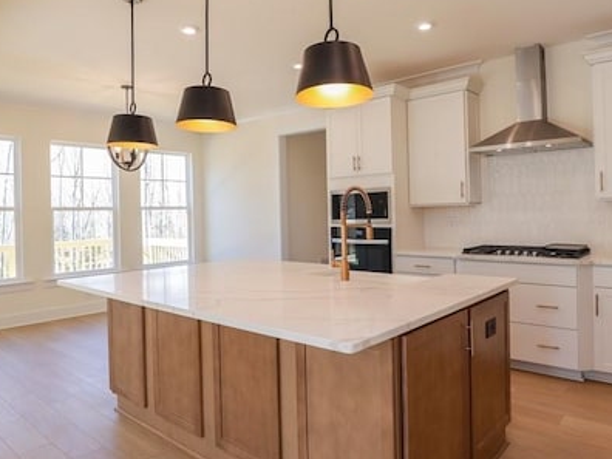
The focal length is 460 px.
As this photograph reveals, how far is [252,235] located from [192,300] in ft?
14.8

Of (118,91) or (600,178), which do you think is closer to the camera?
(600,178)

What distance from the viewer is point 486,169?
421 centimetres

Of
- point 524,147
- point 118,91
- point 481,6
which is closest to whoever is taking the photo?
point 481,6

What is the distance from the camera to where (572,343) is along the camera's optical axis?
331 centimetres

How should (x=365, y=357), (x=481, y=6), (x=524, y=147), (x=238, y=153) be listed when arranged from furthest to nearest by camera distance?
(x=238, y=153) → (x=524, y=147) → (x=481, y=6) → (x=365, y=357)

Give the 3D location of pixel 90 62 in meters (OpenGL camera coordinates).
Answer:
(-1.90, 1.48, -4.08)

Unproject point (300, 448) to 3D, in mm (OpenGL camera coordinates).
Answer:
(-19, -886, -1910)

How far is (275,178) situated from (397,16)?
3.31 meters

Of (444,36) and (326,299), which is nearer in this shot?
(326,299)

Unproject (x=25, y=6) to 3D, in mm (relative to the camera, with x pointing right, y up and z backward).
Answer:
(-1792, 1430, -2960)

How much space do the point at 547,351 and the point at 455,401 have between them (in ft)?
6.26

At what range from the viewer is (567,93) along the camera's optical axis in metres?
3.72

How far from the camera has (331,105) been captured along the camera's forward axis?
219cm

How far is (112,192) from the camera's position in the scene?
6.33 m

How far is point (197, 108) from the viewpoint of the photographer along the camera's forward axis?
2.54 meters

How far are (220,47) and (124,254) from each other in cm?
366

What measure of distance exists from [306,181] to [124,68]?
10.2ft

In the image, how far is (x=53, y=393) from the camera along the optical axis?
11.4 feet

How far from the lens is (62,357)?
14.1 ft

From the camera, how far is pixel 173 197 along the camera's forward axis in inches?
276

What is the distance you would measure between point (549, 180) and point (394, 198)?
1332 millimetres

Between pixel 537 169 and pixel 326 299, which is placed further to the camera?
pixel 537 169
